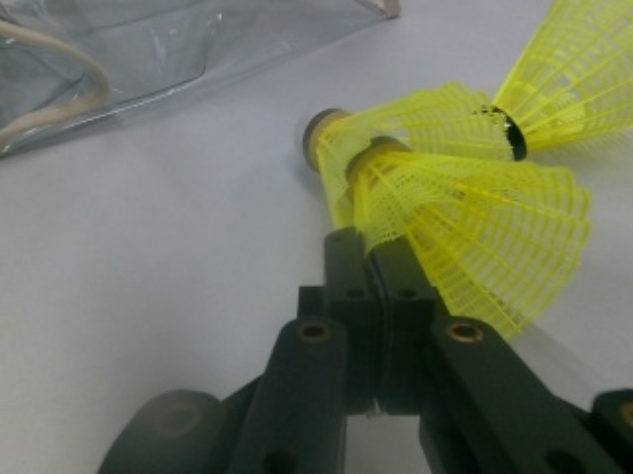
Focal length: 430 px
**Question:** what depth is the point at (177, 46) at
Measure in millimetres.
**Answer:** 266 millimetres

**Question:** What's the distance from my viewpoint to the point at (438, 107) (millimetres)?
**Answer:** 125 millimetres

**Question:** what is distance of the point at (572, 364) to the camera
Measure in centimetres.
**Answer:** 12.1 centimetres

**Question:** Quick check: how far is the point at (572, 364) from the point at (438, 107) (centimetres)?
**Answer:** 8.3 centimetres

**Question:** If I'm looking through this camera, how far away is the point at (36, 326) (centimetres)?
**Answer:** 14.7 centimetres

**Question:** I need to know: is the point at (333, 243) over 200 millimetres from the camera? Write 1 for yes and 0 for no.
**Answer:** 0

